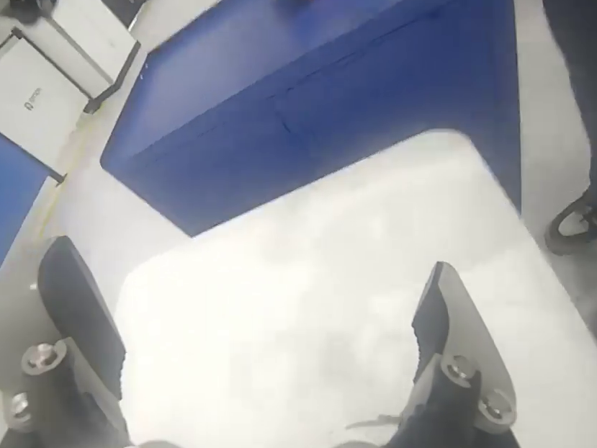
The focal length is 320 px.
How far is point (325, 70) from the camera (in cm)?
41.4
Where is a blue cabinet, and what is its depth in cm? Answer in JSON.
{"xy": [318, 57], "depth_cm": 40.2}
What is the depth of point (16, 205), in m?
2.400
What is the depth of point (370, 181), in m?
0.445
